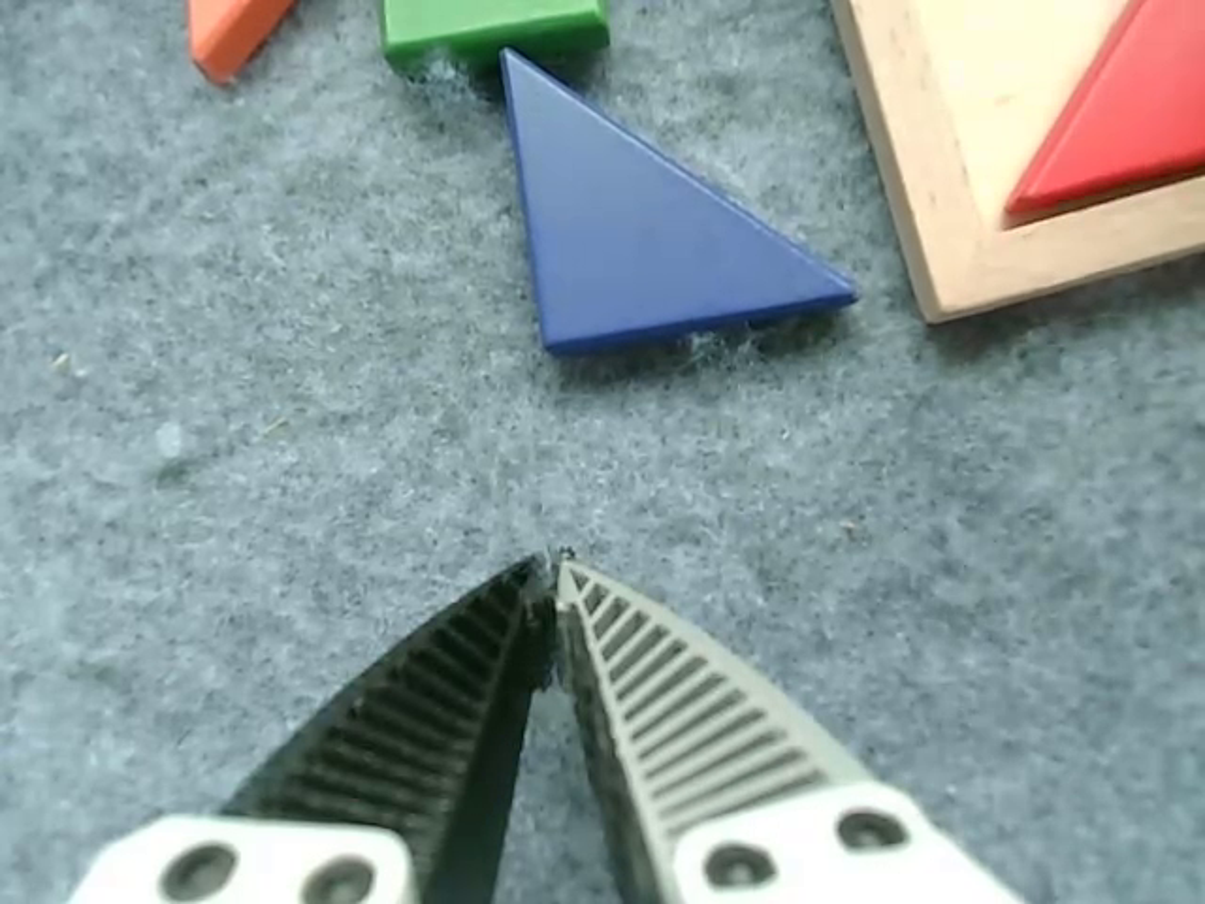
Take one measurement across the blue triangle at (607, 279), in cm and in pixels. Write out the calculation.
Actual span ≈ 3.3 cm
Opposite edges: (557, 354), (683, 168)
Apparent span = √((683 − 557)² + (354 − 168)²) = 225 px
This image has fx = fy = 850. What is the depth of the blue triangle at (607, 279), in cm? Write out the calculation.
Depth = focal length × actual span / apparent span = 850 × 3.3 / 225 = 12.5 cm
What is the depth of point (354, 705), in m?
0.10
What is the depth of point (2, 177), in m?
0.15
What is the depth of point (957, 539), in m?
0.13
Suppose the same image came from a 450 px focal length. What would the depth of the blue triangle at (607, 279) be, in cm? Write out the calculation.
Depth = focal length × actual span / apparent span = 450 × 3.3 / 225 = 6.6 cm
